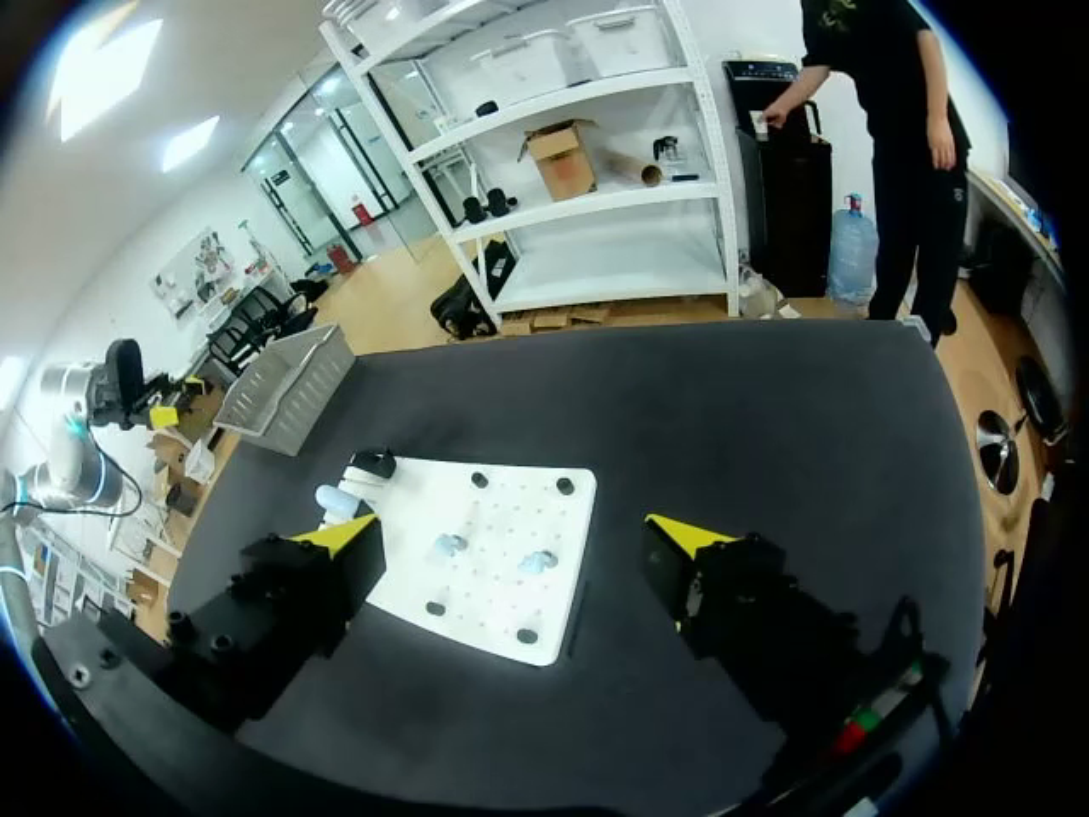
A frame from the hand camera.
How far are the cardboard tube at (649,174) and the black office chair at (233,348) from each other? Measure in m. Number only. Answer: 3.607
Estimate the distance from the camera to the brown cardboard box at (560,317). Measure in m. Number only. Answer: 1.650
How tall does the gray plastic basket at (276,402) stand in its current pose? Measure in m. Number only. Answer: 0.081
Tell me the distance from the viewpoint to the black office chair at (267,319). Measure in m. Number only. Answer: 2.640
